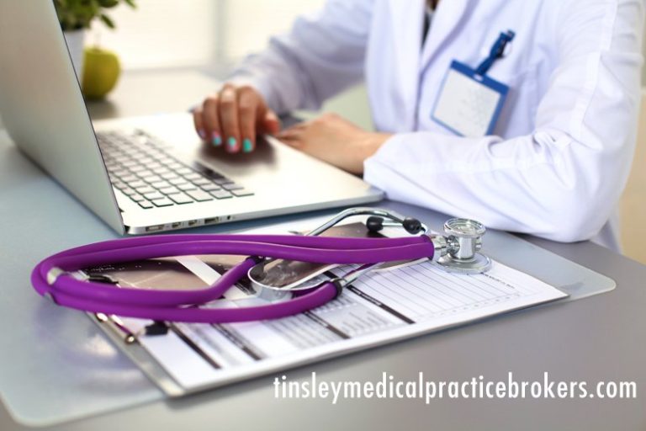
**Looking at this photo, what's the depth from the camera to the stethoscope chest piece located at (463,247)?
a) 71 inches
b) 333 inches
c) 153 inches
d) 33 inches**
d

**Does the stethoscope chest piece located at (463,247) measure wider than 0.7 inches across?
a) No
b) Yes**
b

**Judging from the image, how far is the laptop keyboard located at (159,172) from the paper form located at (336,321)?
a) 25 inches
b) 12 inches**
b

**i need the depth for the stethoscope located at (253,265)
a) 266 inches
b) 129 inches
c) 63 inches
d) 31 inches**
d

